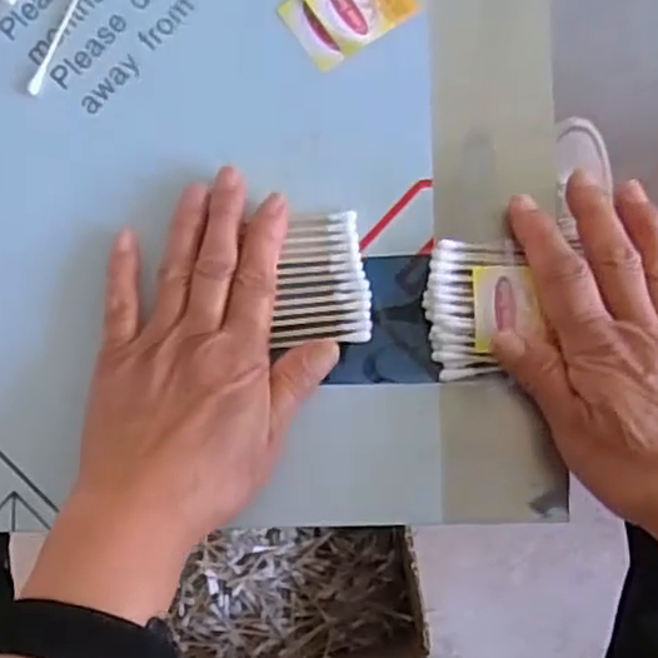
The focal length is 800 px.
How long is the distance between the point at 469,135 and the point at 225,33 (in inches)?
5.04

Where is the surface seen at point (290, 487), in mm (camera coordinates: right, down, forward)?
(-18, 75, 372)

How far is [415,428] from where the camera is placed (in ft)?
1.23

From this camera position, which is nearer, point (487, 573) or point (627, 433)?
point (627, 433)

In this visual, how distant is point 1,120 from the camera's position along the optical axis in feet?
1.30

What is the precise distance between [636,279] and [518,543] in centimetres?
49.7

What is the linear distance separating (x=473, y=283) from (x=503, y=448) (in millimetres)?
78

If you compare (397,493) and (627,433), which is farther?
(397,493)

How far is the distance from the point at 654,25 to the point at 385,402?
2.268 ft

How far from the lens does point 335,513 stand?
1.223 feet

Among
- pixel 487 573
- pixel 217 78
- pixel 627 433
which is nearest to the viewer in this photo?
pixel 627 433

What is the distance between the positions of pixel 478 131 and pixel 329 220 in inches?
3.15

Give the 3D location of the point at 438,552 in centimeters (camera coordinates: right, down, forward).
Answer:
(11.3, 23.0, 81.6)

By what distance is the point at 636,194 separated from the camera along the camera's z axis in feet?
1.26

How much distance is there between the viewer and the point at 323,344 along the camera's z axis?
36.1 centimetres

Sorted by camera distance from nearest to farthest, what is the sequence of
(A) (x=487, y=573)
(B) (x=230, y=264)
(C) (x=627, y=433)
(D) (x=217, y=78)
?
(C) (x=627, y=433), (B) (x=230, y=264), (D) (x=217, y=78), (A) (x=487, y=573)

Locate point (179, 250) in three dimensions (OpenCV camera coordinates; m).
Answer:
(-0.069, -0.035, 0.372)

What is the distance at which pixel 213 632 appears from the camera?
0.70 meters

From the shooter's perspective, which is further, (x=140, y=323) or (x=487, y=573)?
(x=487, y=573)

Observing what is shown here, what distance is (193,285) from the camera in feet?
1.20

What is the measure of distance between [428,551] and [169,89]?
566mm

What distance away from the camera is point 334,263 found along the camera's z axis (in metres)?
0.38

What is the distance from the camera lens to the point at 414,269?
0.39 meters
